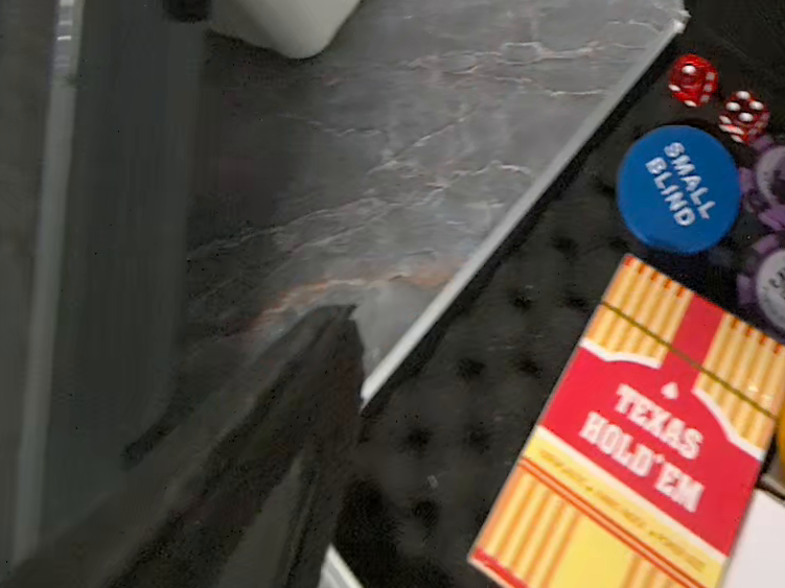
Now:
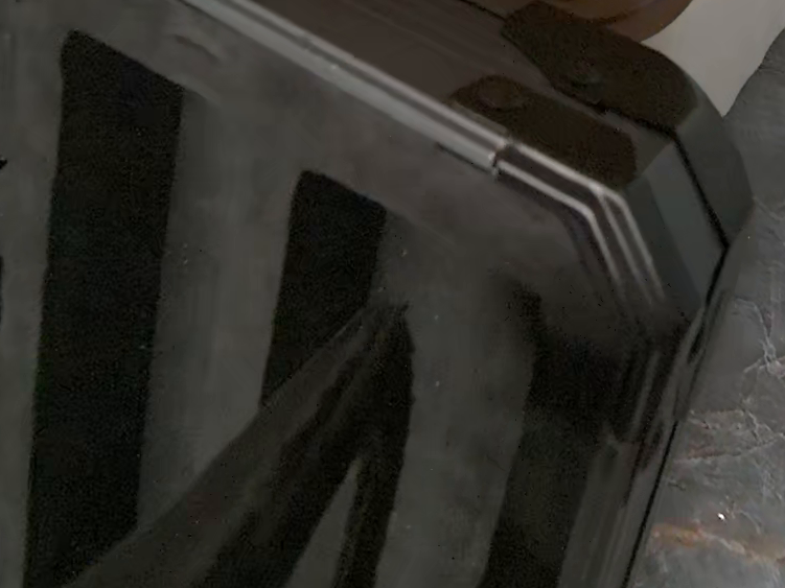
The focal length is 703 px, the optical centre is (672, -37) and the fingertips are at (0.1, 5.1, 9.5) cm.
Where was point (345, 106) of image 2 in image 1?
out of view
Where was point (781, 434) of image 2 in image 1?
[394, 204]
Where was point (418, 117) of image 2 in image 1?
out of view
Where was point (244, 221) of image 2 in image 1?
out of view
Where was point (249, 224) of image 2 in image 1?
out of view
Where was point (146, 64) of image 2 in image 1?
out of view
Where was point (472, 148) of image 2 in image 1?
out of view
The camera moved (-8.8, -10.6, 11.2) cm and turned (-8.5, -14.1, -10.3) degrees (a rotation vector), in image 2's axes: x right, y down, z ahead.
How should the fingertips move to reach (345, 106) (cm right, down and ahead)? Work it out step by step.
Same point in image 1: out of view, so can't triangulate
Depth ≈ 9.3 cm
Right of the camera = (x − centre x) × depth ÷ focal length = (345 − 672) × 9.3 ÷ 703 = -4.3 cm
Down from the camera = (y − centre y) × depth ÷ focal length = (106 − (-37)) × 9.3 ÷ 703 = 1.9 cm
Offset = (right, down, depth) − fingertips = (-4.3, 1.9, 9.3) − (0.1, 5.1, 9.5) = (-4.4, -3.2, -0.2) cm
Between the fingers? no
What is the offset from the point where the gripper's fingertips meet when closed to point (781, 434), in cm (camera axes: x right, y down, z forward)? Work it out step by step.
Same point in image 1: (394, 204)
Lens distortion: small
Corrected for the turn = (394, 204) rotated by (8.5, 14.1, 10.3) degrees = (560, 48)
Disparity in y = 48 − 434 = -386 px
Pixels from centre = 48 − (-37) = 85 px
Depth = (focal length × move down − pixels from centre × move ahead) ÷ disparity = (703 × (-10.6) − 85 × 11.2) ÷ (-386) = (-7451.8 − 952) ÷ (-386) = -8403.8 ÷ (-386) = 21.8 cm
Right of the camera ≈ 3.4 cm
Down from the camera ≈ 13.7 cm
Offset = (right, down, depth) − fingertips = (3.4, 13.7, 21.8) − (0.1, 5.1, 9.5) = (3.3, 8.6, 12.3) cm
Between the fingers? no
